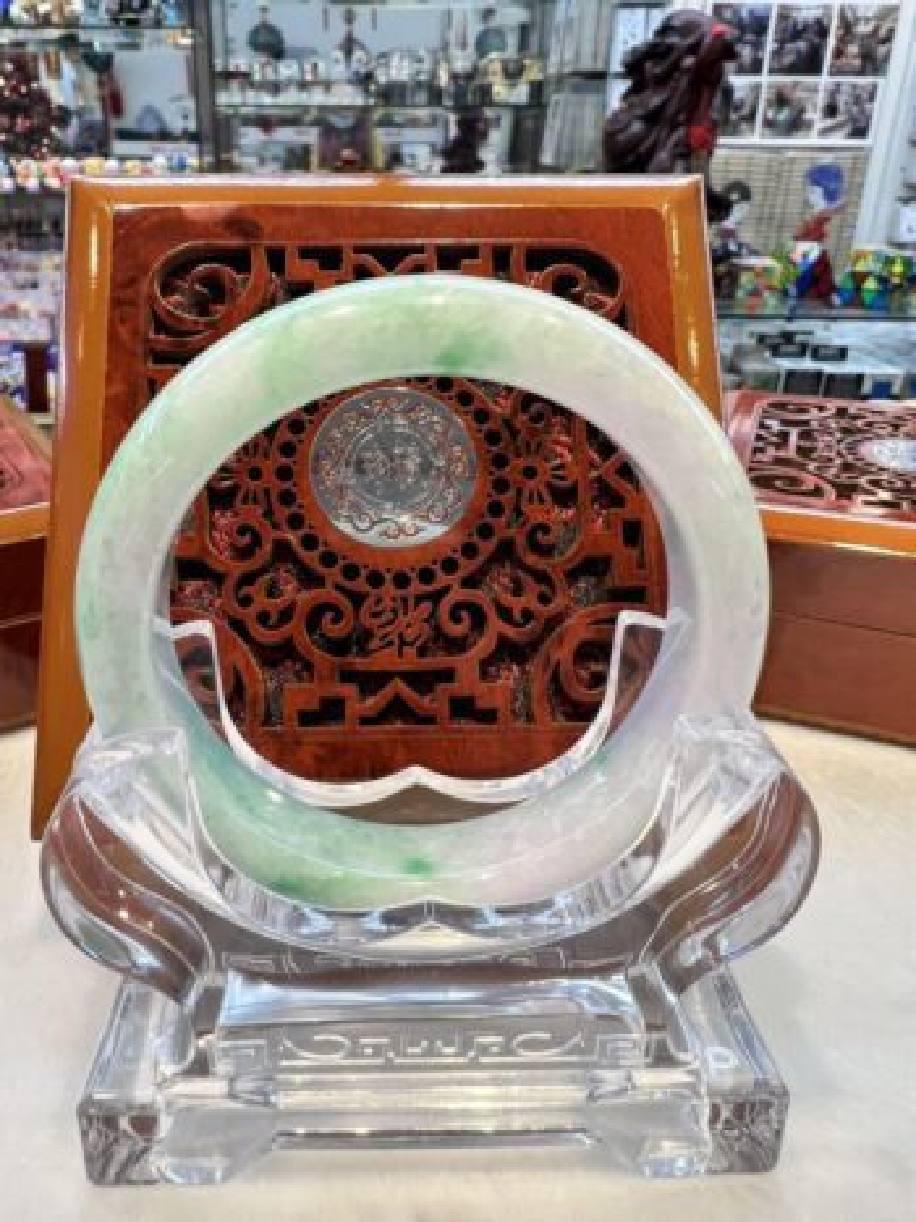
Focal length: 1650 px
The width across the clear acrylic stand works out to 7.6 cm.
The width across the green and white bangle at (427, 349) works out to 7.4 cm.
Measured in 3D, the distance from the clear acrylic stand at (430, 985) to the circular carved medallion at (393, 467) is 7.0 cm.
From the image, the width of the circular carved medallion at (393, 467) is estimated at 2.2 cm.
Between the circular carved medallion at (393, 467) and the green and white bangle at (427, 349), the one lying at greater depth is the circular carved medallion.
